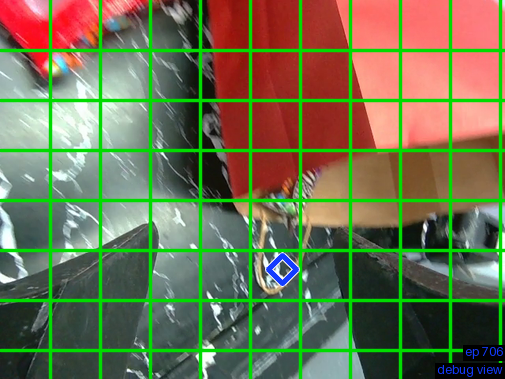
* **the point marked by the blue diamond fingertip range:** 250 millimeters
